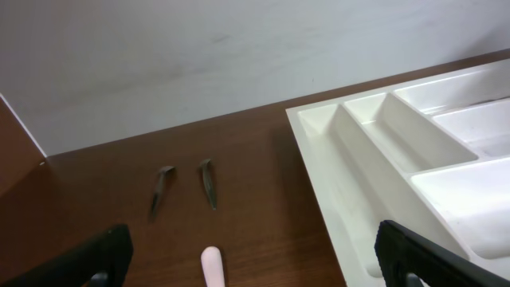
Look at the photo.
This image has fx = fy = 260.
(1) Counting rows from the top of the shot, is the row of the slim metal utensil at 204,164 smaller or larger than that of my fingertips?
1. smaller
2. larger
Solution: 1
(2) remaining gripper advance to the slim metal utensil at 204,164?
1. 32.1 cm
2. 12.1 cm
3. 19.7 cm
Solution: 1
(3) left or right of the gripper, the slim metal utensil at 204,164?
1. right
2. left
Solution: 2
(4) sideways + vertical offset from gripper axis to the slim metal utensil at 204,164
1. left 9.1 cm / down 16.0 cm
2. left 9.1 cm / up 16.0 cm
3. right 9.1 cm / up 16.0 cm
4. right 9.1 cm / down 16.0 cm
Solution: 1
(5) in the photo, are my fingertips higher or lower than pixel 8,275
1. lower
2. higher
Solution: 2
